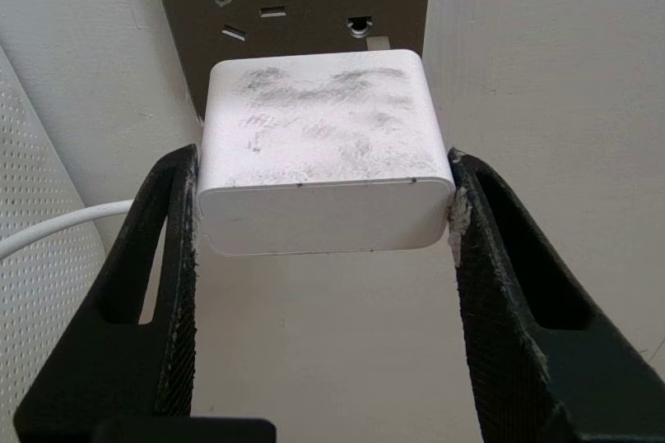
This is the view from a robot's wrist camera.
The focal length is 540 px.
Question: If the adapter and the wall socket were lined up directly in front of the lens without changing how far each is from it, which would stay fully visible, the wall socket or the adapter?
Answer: The adapter.

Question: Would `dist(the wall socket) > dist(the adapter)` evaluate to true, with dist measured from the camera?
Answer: Yes.

